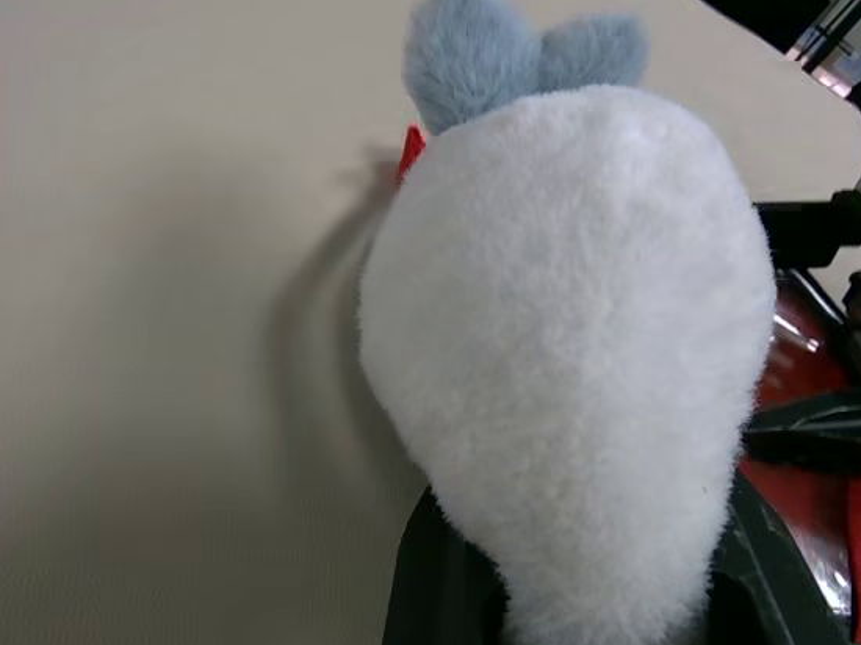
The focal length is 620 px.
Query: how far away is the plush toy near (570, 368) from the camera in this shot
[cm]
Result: 5.7cm
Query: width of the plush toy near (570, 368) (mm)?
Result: 45mm
